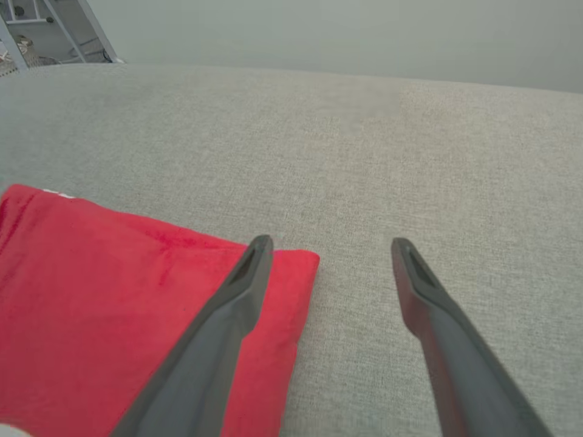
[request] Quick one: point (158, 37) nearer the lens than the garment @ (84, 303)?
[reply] No
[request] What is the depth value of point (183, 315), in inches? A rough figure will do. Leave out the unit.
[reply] 7
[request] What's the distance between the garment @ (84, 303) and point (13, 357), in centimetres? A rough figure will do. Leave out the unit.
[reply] 5
